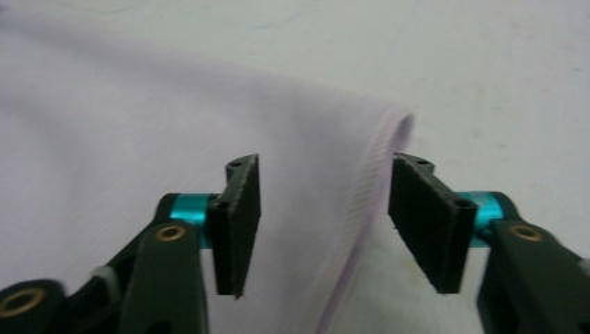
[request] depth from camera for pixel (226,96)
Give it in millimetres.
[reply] About 173 mm.
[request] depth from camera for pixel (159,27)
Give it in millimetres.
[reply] About 222 mm.
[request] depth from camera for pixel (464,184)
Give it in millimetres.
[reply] About 129 mm.
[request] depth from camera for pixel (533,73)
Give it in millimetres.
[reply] About 162 mm.
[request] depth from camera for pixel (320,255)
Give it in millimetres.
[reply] About 118 mm.
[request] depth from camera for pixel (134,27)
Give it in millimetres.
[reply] About 226 mm.
